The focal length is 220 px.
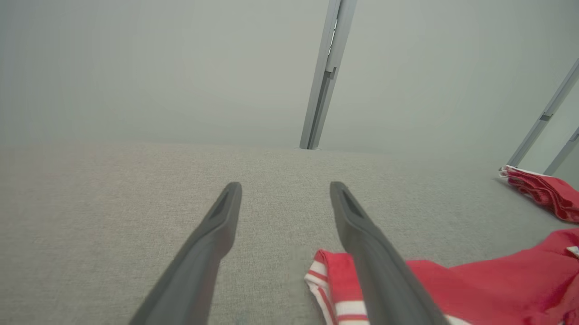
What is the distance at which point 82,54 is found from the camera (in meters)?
0.498

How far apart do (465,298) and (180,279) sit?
23.5 cm

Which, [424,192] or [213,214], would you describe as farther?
[424,192]

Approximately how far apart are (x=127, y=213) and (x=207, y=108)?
45.3cm

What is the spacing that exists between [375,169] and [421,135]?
1.769 feet

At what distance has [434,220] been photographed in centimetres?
28.3

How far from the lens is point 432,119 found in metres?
0.781

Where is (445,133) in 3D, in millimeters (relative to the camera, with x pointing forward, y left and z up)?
(820, -588, 87)

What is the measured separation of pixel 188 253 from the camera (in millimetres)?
66

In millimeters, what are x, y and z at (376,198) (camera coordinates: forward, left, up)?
(305, -121, -58)

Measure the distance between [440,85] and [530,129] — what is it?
55.5cm

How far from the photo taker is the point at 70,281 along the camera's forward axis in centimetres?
15.5

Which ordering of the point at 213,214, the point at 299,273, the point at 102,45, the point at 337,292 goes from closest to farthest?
1. the point at 213,214
2. the point at 337,292
3. the point at 299,273
4. the point at 102,45

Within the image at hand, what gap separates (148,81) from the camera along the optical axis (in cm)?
55.9

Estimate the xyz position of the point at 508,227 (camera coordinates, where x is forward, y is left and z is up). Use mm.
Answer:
(299, -310, -99)

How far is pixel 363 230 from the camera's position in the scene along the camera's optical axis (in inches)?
3.00

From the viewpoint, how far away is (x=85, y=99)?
0.548 meters

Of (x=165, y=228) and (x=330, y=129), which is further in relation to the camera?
(x=330, y=129)

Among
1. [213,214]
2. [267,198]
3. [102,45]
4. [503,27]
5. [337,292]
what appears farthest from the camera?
[503,27]

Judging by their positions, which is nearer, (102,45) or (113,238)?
(113,238)

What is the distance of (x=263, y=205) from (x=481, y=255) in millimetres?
251

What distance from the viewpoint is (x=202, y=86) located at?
1.944ft

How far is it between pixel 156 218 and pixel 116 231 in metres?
0.033
